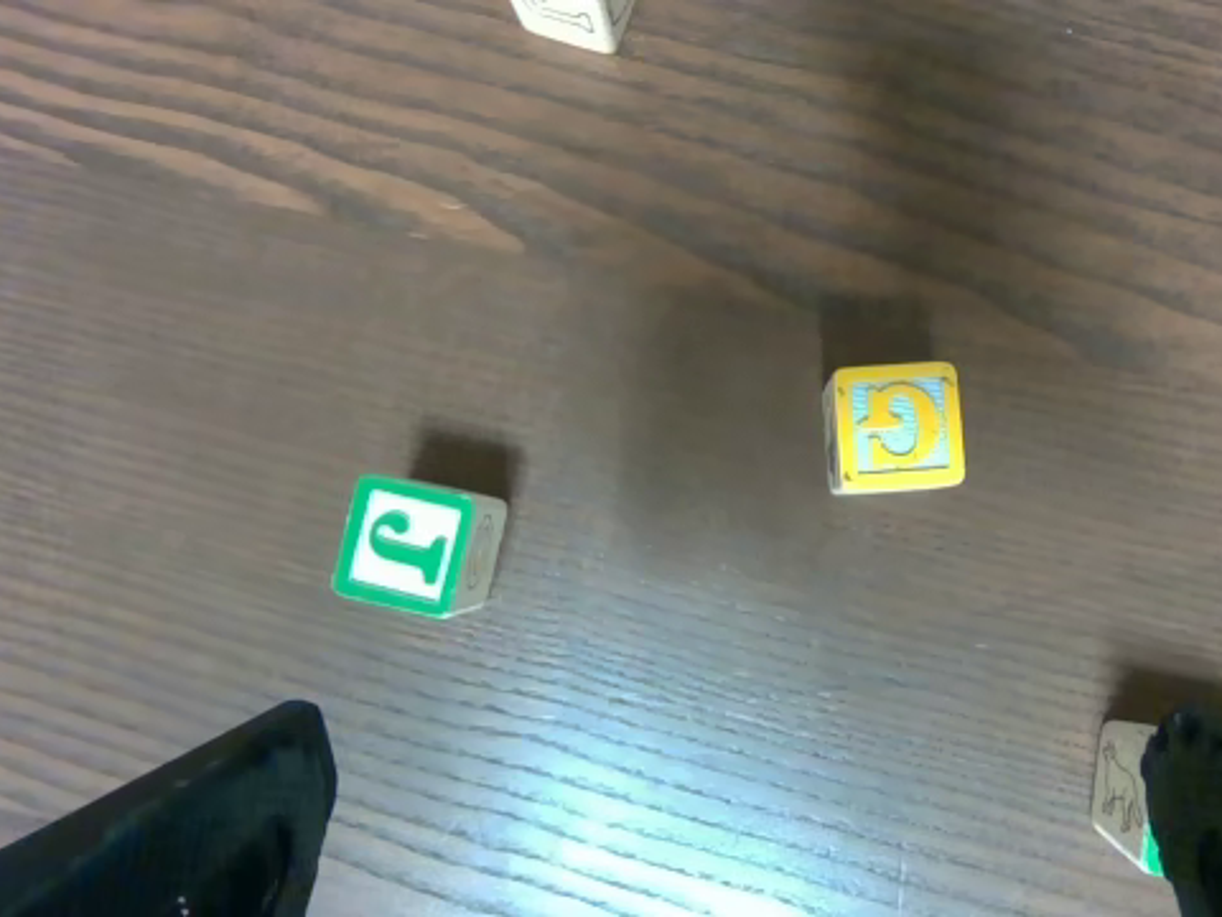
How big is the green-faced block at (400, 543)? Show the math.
Physical size ~ 3.8 cm
Edges: (347, 531), (496, 565)
Apparent size = sqrt((496 - 347)**2 + (565 - 531)**2) = 153 px
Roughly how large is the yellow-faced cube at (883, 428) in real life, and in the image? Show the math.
Physical size ~ 3.3 cm
Edges: (825, 433), (960, 423)
Apparent size = sqrt((960 - 825)**2 + (433 - 423)**2) = 135 px
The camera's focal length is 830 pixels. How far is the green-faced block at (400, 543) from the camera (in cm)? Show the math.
Distance = focal length * physical size / apparent size = 830 * 3.8 / 153 = 20.6 cm
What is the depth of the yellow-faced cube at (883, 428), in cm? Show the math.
Distance = focal length * physical size / apparent size = 830 * 3.3 / 135 = 20.3 cm
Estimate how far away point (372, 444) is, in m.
0.234
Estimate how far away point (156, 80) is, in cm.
24.4
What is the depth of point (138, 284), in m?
0.239
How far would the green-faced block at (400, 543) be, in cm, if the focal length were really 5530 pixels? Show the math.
Distance = focal length * physical size / apparent size = 5530 * 3.8 / 153 = 137.3 cm
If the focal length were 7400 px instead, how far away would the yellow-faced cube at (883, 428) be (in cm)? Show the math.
Distance = focal length * physical size / apparent size = 7400 * 3.3 / 135 = 180.9 cm
